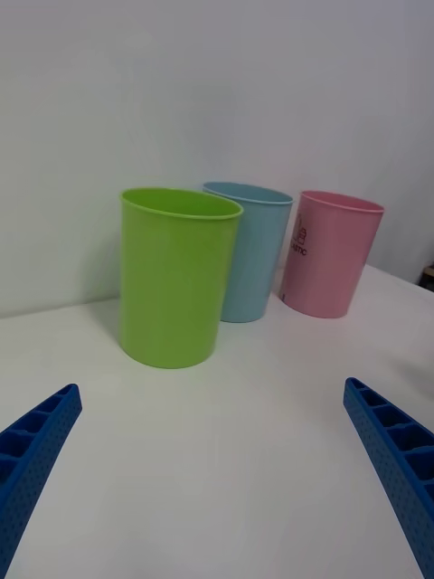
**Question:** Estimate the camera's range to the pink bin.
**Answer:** about 60.9 centimetres

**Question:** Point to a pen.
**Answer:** I don't see any pen in this image.

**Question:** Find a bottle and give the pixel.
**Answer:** I don't see any bottle in this image.

